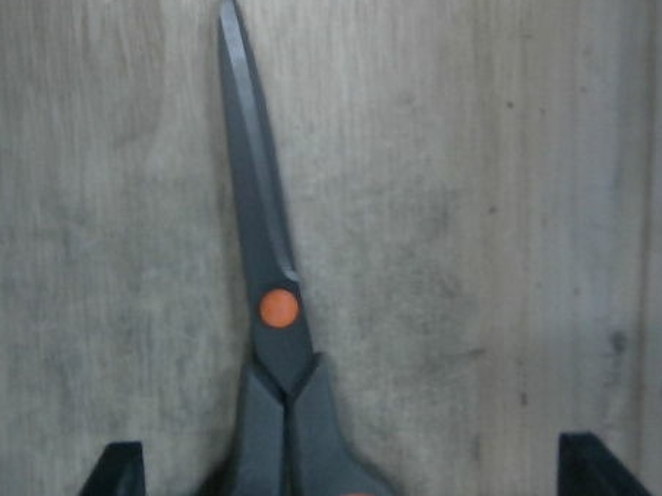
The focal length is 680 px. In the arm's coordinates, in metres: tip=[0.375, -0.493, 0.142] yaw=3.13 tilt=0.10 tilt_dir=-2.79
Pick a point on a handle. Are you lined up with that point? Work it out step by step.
Handle: pixel (330, 480)
Spot straight below the gripper: (330, 407)
Gap right in the picture ≈ -0.001 m
Gap up in the picture ≈ -0.020 m
Picture right, in the arm's axes = (cos(yaw), sin(yaw)) = (cos(3.13), sin(3.13)) = (-1.000, 0.012)
Picture up, in the arm's axes = (-sin(yaw), cos(yaw)) = (-0.012, -1.000)
Move = gap right × picture right + gap up × picture up = -0.001 × (-1.000, 0.012) + (-0.020) × (-0.012, -1.000) = (0.001, 0.020) m
Goal = tip + move = (0.375, -0.493) + (0.001, 0.020) = (0.376, -0.473) m
Length of the move = √(0.001² + 0.020²) = 0.02002 m
Lined up (within 0.02 m)? 0.02002 ≥ 0.02, so no
